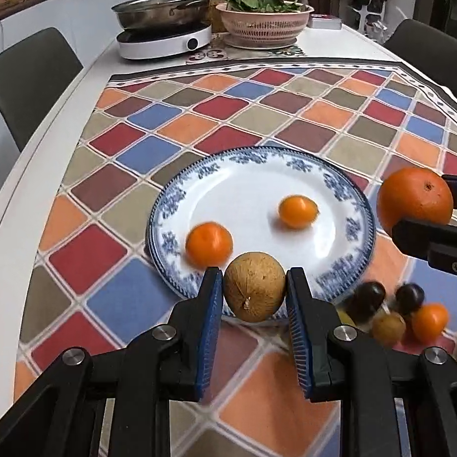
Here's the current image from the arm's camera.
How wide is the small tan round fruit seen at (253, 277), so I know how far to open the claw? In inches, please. Roughly 1 in
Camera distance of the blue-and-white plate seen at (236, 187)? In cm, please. Roughly 33 cm
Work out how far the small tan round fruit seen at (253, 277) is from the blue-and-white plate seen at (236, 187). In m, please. Roughly 0.22 m
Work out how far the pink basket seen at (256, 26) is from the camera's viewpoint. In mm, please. Roughly 617 mm
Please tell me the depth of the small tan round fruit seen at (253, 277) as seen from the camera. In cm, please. Roughly 11 cm
